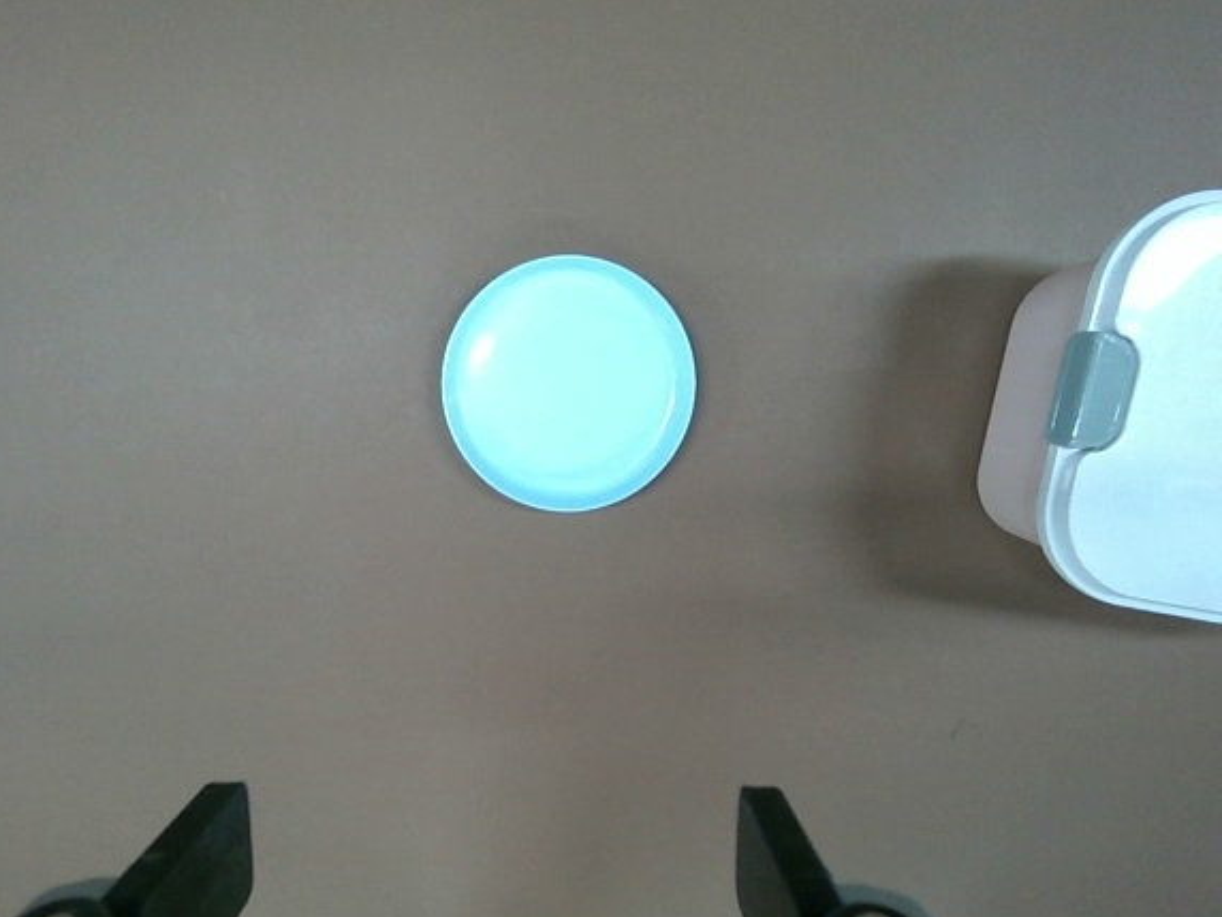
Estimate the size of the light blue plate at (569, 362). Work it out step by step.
True size ~ 18.6 cm
Edge pixels: (569, 255), (569, 511)
Size in the image = 511 - 255 = 256 px
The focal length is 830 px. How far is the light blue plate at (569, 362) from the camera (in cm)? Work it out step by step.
Distance from the camera = focal length * true size / size in the image = 830 * 18.6 / 256 = 60.3 cm
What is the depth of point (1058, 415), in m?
0.473
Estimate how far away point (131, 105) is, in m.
0.600
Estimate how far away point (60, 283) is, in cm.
62.1
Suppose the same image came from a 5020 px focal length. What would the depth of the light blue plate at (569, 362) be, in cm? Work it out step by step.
Distance from the camera = focal length * true size / size in the image = 5020 * 18.6 / 256 = 364.7 cm
